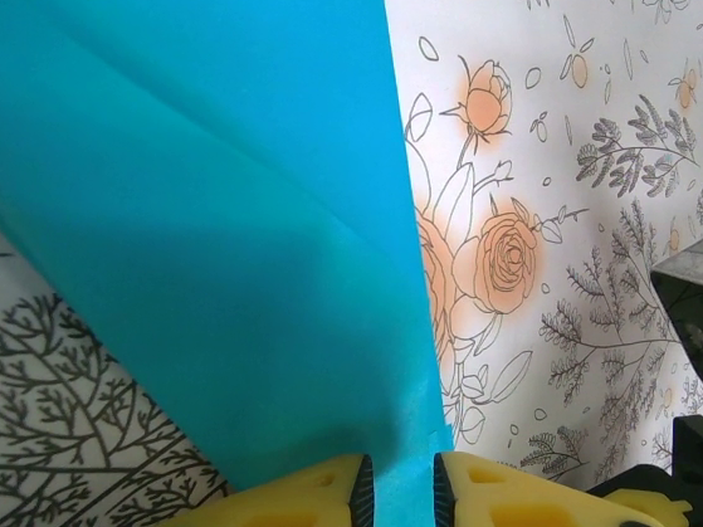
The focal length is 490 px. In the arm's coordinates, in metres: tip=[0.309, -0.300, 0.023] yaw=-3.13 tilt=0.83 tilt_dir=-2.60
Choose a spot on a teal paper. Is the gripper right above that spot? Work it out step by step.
Teal paper: pixel (196, 170)
Spot straight below the gripper: (389, 467)
Error right in the image ≈ -0.035 m
Error up in the image ≈ 0.053 m
Image right, in the arm's axes = (cos(yaw), sin(yaw)) = (cos(-3.13), sin(-3.13)) = (-1.000, -0.012)
Image up, in the arm's axes = (-sin(yaw), cos(yaw)) = (0.012, -1.000)
Move = error right × image right + error up × image up = -0.035 × (-1.000, -0.012) + 0.053 × (0.012, -1.000) = (0.036, -0.053) m
Goal = tip + move = (0.309, -0.300) + (0.036, -0.053) = (0.345, -0.353) m
Distance to move = √(0.036² + (-0.053)²) = 0.064 m
Lined up (within 0.02 m)? 0.064 ≥ 0.02, so no
